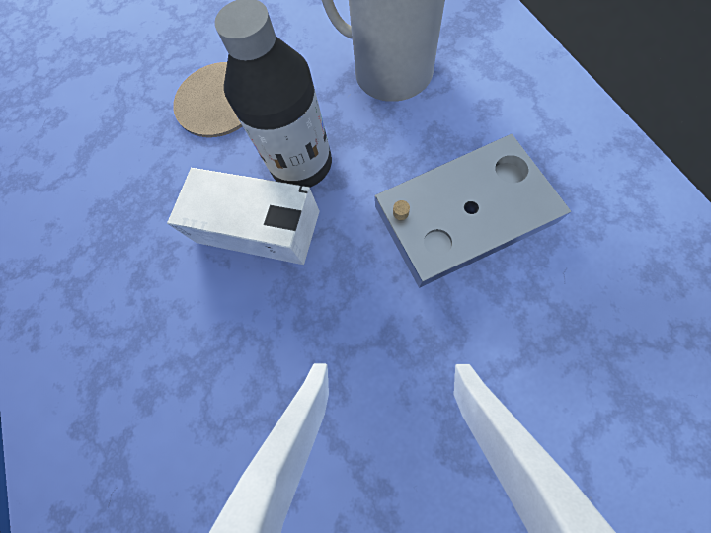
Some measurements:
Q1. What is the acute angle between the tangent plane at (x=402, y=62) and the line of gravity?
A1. Approximately 0 deg

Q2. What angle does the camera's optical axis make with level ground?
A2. Approximately 72 deg

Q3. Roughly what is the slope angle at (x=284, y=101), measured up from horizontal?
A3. Approximately 58 deg

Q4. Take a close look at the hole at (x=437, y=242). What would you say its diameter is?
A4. Approximately 0.021 metres

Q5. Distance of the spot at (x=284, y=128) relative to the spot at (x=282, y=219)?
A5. Approximately 0.062 metres

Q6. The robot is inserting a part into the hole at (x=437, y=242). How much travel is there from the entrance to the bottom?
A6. Approximately 0.004 metres

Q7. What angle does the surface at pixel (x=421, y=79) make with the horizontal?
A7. Approximately 90 deg

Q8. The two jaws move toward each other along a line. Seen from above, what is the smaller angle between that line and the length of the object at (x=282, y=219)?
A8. Approximately 13 deg

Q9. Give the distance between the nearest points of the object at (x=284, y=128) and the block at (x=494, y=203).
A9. Approximately 0.055 metres

